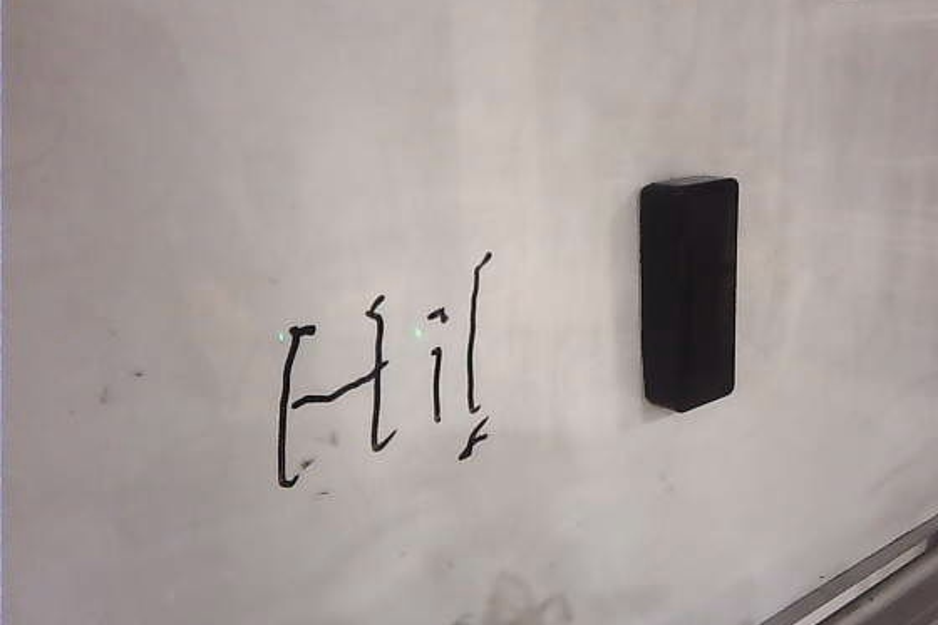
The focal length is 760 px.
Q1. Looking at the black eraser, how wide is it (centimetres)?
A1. 5.4 cm.

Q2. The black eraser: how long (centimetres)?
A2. 12.7 cm.

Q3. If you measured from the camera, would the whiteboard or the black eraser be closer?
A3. The whiteboard.

